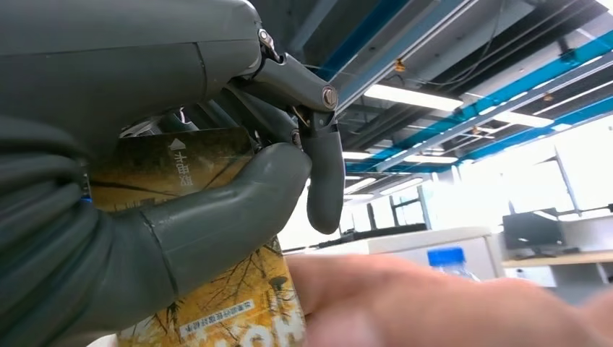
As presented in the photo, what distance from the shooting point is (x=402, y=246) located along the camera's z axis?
302 millimetres
